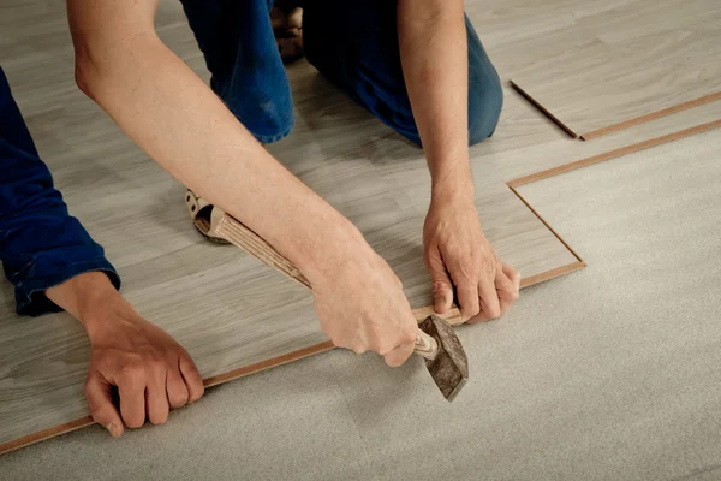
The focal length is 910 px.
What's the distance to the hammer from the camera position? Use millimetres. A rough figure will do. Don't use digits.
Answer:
Nine hundred forty-nine millimetres
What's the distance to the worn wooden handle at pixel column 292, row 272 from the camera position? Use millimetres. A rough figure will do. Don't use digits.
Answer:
Eight hundred twenty-two millimetres
